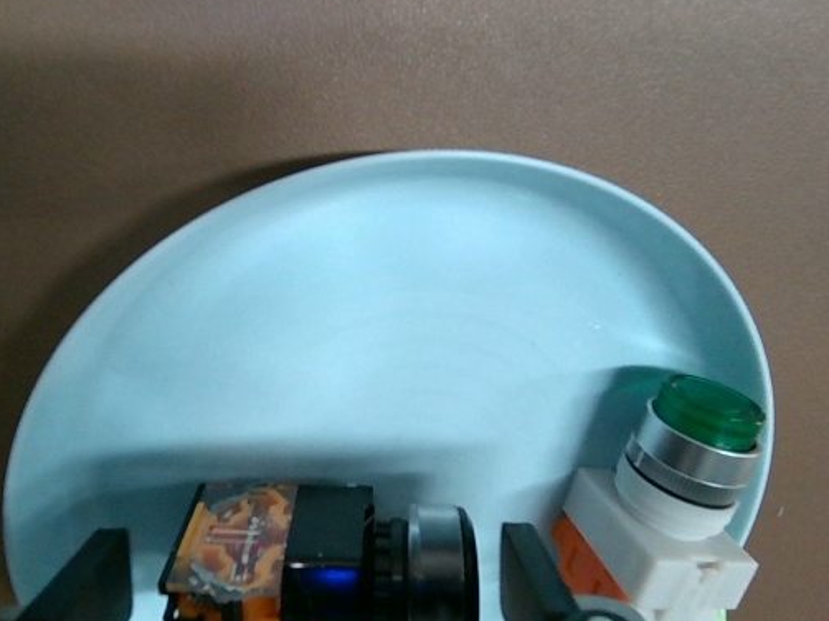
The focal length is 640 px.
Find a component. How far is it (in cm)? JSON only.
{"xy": [281, 572], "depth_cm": 13.2}
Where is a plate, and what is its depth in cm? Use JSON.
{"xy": [425, 326], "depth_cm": 15.1}
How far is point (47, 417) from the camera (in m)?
0.13
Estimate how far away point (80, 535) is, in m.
0.15
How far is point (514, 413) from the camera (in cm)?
16.5
